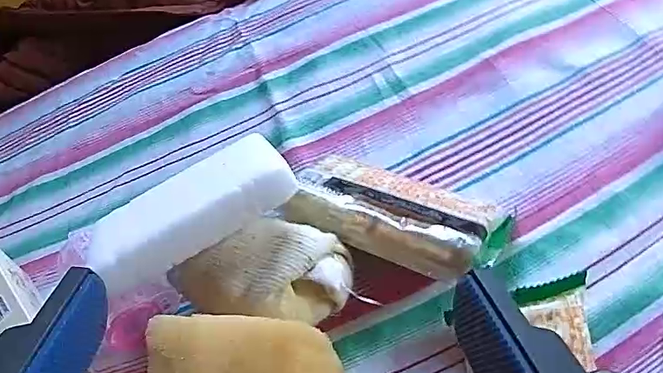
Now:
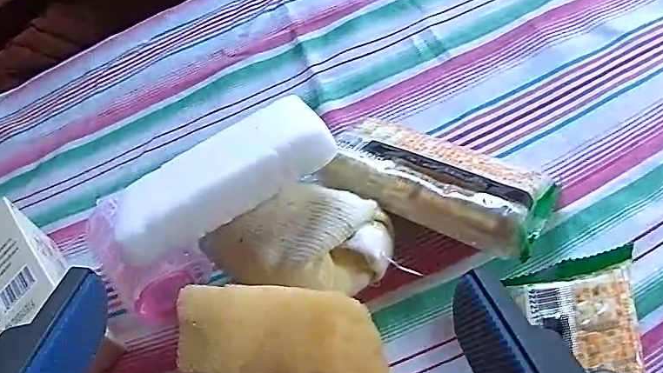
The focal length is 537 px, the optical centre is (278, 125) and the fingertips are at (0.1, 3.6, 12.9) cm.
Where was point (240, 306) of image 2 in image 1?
[207, 335]
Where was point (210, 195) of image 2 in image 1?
[178, 229]
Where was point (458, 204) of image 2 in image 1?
[414, 237]
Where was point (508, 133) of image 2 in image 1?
[465, 167]
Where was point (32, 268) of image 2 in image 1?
[6, 298]
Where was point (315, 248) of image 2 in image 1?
[277, 280]
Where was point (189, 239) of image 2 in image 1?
[158, 271]
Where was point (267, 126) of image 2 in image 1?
[234, 163]
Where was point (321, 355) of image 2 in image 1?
out of view
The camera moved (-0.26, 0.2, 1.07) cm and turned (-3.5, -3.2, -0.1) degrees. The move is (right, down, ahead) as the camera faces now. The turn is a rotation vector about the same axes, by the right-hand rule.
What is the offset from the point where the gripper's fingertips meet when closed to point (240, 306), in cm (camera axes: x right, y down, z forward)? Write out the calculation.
In image 1: (207, 335)
Lens distortion: too large to triangulate
Estimated depth ≈ 18.1 cm
Right of the camera ≈ -1.3 cm
Down from the camera ≈ 6.4 cm
Offset = (right, down, depth) − fingertips = (-1.3, 6.4, 18.1) − (0.1, 3.6, 12.9) = (-1.4, 2.8, 5.2) cm
Would closing now pinch that exact spot? no
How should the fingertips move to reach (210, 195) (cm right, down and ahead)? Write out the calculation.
In image 1: (178, 229)
Lens distortion: small
With the camera's turn undone = (178, 229) rotated by (3.5, 3.2, 0.1) degrees = (209, 194)
Shift in x = 209 − 210 = -1 px, too small to triangulate
Estimated depth ≈ 20.7 cm
Right of the camera = (x − centre x) × depth / focal length = (210 − 278) × 20.7 / 537 = -2.6 cm
Down from the camera = (y − centre y) × depth / focal length = (195 − 125) × 20.7 / 537 = 2.7 cm
Offset = (right, down, depth) − fingertips = (-2.6, 2.7, 20.7) − (0.1, 3.6, 12.9) = (-2.7, -0.9, 7.8) cm
Would closing now pinch that exact spot? no
